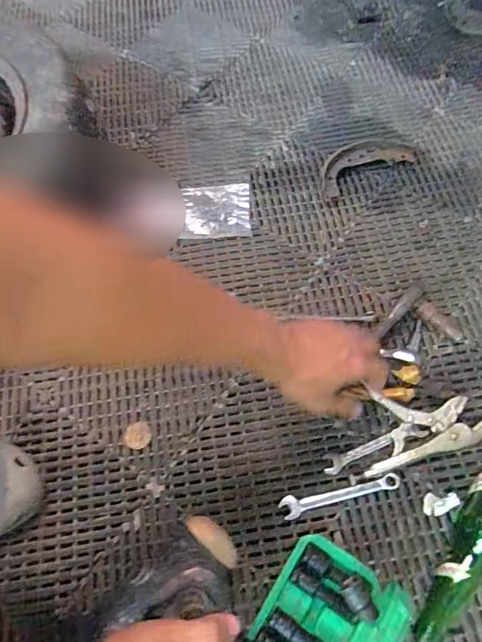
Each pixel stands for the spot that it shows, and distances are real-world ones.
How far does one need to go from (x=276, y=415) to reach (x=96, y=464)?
0.796 ft

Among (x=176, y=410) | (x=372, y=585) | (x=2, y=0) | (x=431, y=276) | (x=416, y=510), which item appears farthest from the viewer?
(x=2, y=0)

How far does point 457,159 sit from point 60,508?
832 mm

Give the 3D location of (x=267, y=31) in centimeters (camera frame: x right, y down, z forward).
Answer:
(5.8, -63.5, 98.6)

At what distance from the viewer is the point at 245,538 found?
53.5cm

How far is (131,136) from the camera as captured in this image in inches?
32.99

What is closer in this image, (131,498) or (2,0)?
(131,498)

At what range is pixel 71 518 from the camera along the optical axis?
55.8 centimetres

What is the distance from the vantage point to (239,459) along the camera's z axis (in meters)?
0.576

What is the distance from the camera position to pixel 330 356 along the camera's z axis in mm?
440

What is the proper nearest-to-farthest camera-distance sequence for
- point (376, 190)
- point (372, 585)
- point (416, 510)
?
point (372, 585) → point (416, 510) → point (376, 190)

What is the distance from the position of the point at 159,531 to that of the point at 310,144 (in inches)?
26.67

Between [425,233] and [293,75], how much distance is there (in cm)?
45.1

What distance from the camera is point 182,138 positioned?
833 millimetres

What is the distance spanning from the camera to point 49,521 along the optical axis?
21.93 inches

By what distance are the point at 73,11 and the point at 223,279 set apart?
2.706 ft

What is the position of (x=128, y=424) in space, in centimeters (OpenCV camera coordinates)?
(-15.2, 13.9, 60.3)

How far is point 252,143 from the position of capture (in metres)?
0.828

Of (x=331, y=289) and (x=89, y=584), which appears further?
(x=331, y=289)

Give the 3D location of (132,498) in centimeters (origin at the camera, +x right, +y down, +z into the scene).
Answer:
(-13.6, 22.3, 56.4)

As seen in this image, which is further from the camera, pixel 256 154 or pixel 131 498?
pixel 256 154

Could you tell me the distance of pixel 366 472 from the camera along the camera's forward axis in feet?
1.807

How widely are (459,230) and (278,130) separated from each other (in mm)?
373
